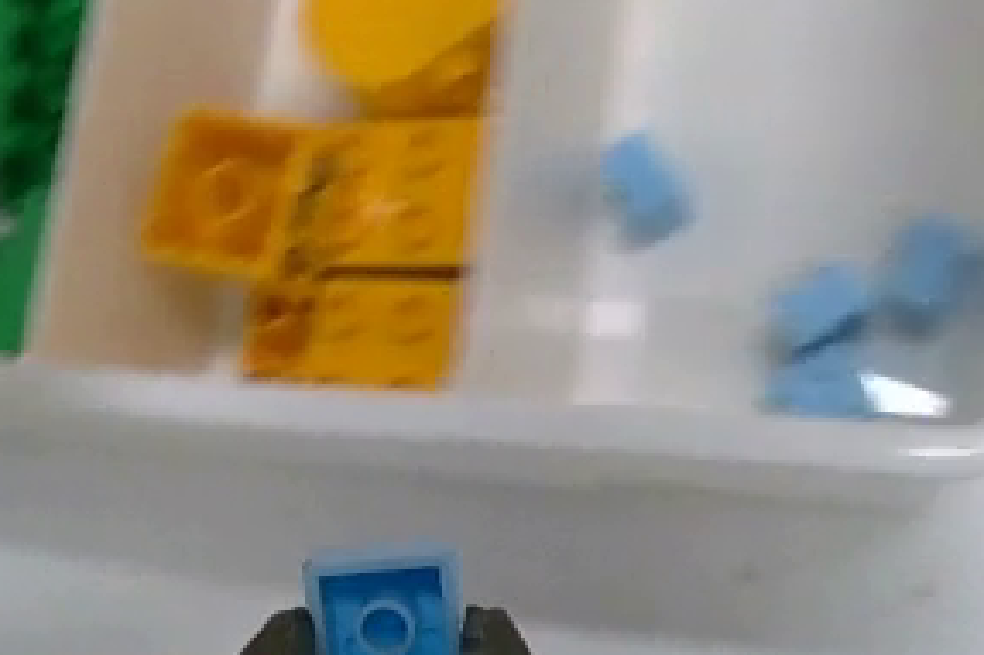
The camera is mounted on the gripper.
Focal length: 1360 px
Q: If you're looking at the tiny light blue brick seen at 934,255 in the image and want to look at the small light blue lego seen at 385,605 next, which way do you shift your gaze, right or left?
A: left
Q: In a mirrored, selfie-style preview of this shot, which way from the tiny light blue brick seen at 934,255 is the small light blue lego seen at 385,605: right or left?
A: right
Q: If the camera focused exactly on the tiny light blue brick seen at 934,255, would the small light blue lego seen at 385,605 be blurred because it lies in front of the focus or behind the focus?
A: in front of the focus
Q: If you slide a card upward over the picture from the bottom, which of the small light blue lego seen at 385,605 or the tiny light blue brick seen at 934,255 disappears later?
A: the tiny light blue brick
